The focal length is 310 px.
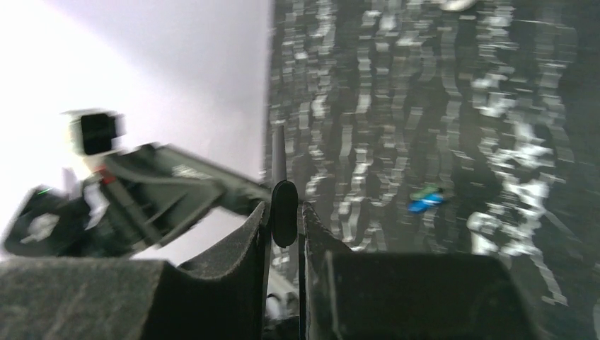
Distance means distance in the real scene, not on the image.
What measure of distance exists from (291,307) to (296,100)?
0.426 meters

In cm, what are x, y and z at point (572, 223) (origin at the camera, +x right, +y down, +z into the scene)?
(21.0, 3.9, 23.4)

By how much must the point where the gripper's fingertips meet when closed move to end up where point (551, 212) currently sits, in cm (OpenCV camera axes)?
(21.1, 1.4, 9.7)

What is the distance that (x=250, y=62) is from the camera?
77.7cm

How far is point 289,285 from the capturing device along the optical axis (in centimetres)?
64.0

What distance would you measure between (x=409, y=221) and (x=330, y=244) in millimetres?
310

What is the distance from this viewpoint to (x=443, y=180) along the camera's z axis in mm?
334

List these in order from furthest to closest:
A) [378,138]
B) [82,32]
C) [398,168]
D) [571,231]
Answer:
[82,32], [378,138], [398,168], [571,231]

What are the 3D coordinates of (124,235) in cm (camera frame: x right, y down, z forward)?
(-17.2, 6.1, 29.8)

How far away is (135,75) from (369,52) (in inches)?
19.90

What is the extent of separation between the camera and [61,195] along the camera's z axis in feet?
1.030

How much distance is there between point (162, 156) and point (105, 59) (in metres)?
0.474

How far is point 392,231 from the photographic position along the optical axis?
397 millimetres

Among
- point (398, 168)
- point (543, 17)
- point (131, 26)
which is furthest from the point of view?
point (131, 26)

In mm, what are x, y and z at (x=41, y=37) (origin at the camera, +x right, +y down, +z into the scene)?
(-493, -259, 578)

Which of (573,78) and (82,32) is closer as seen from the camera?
(573,78)

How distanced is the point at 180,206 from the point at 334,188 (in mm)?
285

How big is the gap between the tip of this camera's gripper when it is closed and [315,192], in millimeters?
415

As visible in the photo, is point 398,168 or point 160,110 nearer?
point 398,168

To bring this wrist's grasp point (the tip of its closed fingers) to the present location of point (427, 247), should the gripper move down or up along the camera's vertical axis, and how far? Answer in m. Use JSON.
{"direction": "down", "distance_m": 0.067}

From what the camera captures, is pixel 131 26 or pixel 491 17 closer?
pixel 491 17

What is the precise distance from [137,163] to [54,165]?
1.491ft

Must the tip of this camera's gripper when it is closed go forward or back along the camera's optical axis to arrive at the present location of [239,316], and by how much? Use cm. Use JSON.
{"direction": "back", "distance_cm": 8.6}

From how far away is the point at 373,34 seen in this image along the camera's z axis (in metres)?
0.443

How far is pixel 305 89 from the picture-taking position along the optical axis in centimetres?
61.3

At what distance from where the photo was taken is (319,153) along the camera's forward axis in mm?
558

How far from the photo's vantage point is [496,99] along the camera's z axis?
28.8cm
